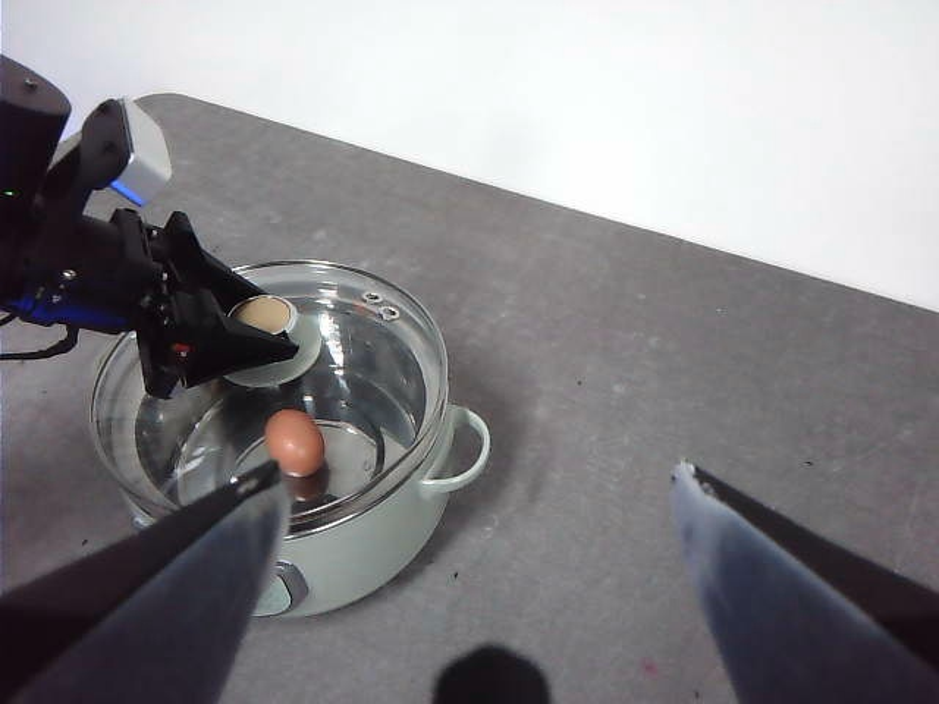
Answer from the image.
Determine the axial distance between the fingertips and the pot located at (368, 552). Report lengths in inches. 10.1 in
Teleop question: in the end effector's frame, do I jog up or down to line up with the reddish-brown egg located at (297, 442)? down
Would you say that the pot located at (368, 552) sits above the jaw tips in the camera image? no
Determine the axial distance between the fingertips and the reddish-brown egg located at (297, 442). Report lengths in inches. 13.0 in
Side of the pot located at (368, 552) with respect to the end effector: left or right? left
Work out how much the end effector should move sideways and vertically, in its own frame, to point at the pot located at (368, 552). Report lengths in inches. 3.0 in left, then 8.6 in down
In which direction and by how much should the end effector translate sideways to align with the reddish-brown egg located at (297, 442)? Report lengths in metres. 0.139 m left
